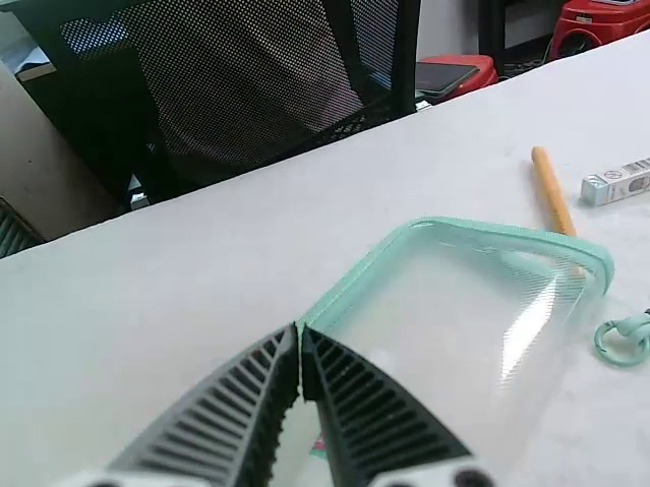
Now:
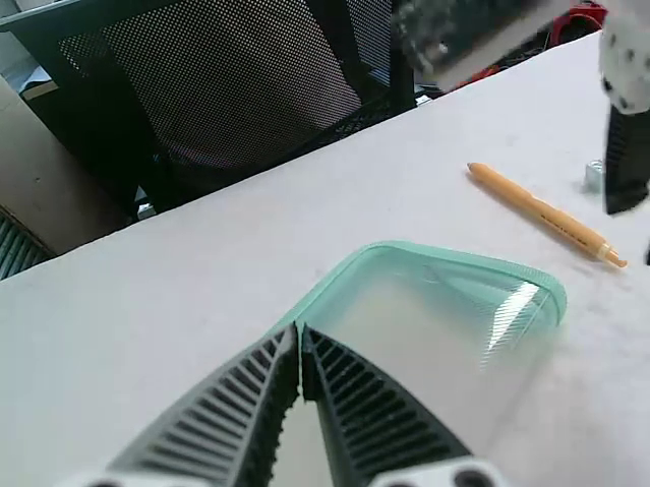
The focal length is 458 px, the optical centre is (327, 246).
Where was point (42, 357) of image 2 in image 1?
[31, 343]
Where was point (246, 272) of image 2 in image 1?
[243, 267]
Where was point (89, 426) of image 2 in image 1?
[77, 415]
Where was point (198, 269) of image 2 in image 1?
[195, 262]
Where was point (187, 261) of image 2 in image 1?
[183, 253]
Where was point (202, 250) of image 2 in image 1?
[199, 243]
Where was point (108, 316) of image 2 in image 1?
[100, 305]
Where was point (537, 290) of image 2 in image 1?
moved
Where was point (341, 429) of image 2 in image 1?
on the gripper
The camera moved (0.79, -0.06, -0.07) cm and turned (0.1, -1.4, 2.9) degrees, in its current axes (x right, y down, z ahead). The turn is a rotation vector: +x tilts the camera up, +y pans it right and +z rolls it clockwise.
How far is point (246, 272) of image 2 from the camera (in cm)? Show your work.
Same point in image 1: (243, 267)
Lens distortion: small
Without the rotation = (243, 267) rotated by (-0.1, 1.4, -2.9) degrees = (256, 272)
Disparity in x = 256 - 246 = 10 px
Pixels from centre = 256 - 327 = -71 px
Depth = (focal length * move right - pixels from centre * move ahead) / disparity = (458 * 0.79 - (-71) * (-0.07)) / 10 = (361.82 - 4.97) / 10 = 356.85 / 10 = 35.7 cm
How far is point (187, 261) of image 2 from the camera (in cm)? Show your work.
Same point in image 1: (183, 253)
Lens distortion: small
Without the rotation = (183, 253) rotated by (-0.1, 1.4, -2.9) degrees = (196, 261)
Disparity in x = 196 - 187 = 9 px, too small to triangulate
Depth ≈ 39.3 cm
